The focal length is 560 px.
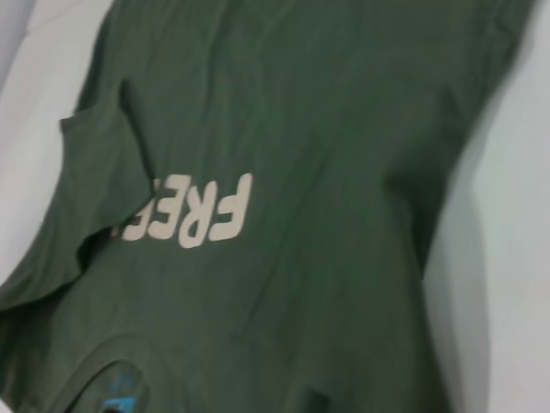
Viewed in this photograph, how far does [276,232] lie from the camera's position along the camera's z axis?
1.118 ft

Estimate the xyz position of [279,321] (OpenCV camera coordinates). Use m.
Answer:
(0.003, 0.065, 0.314)

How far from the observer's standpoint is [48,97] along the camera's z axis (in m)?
0.758

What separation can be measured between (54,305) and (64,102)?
294mm

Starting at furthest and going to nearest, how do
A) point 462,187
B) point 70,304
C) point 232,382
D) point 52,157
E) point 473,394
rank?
point 52,157
point 70,304
point 232,382
point 462,187
point 473,394

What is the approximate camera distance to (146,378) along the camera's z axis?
15.10 inches

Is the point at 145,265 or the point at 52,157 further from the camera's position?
the point at 52,157

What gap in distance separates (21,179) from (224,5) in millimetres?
399

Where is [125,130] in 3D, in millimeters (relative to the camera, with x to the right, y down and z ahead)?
(-139, -71, 524)

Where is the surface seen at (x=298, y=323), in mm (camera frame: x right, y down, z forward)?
(13, 64, 304)

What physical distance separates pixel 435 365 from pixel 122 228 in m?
0.315

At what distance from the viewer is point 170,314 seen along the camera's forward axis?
39.0cm

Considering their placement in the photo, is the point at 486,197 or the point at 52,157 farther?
the point at 52,157

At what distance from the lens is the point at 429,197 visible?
0.267 m

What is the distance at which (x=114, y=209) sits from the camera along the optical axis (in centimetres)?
49.0

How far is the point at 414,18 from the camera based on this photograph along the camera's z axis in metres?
0.319

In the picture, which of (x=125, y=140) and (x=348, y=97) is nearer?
(x=348, y=97)

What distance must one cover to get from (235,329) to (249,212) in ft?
0.251

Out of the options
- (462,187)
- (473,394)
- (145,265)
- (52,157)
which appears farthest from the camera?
(52,157)

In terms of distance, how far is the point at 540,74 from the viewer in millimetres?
254

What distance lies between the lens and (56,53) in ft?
2.602

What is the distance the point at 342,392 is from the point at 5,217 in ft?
1.959

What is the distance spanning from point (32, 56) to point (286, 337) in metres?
0.750
